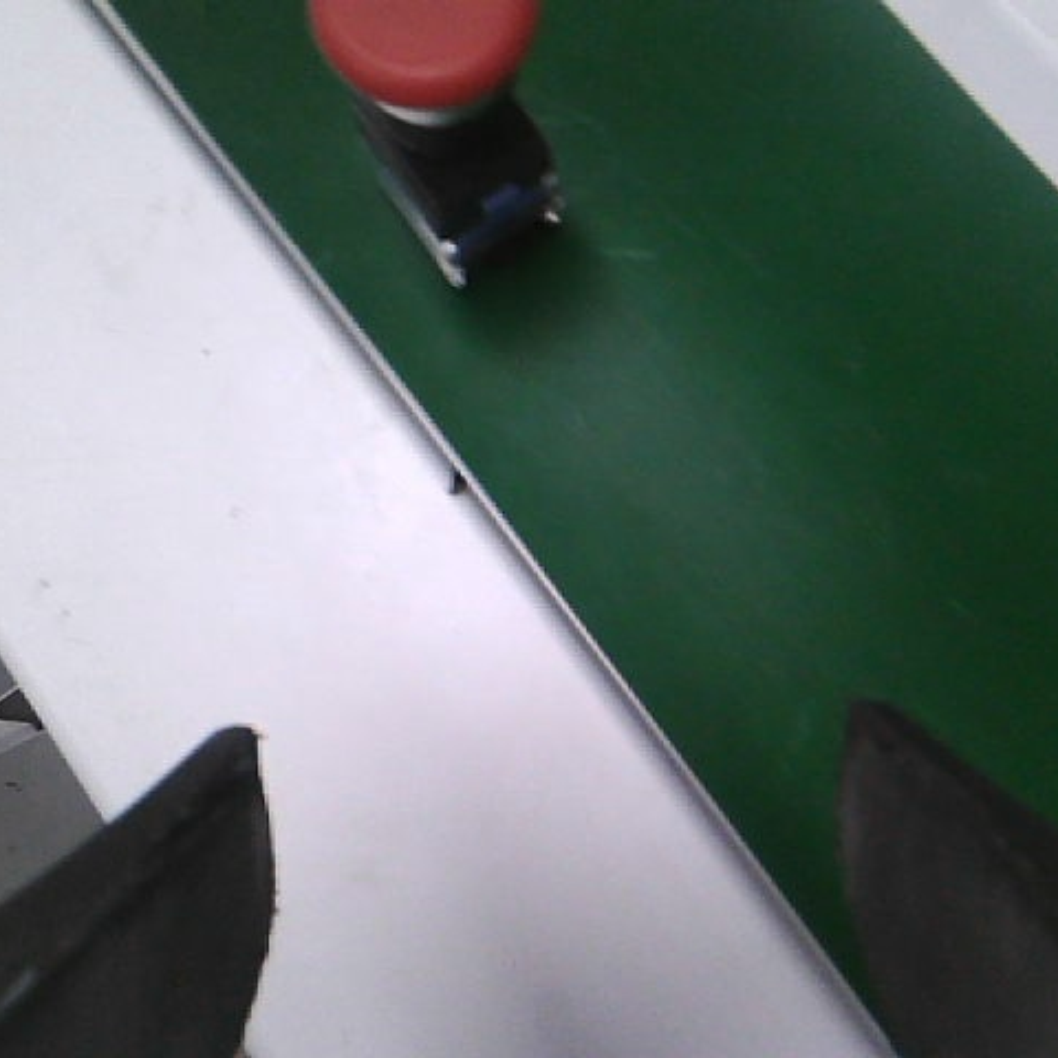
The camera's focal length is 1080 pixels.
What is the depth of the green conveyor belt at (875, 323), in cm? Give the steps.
True span ≈ 14.5 cm
Edge pixels: (548, 572), (1052, 190)
Span in pixels = √((1052 - 548)² + (572 - 190)²) = 632 px
Depth = focal length × true span / span in pixels = 1080 × 14.5 / 632 = 24.8 cm
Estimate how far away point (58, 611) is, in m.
0.306
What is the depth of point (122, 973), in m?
0.080
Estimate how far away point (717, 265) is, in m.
0.249
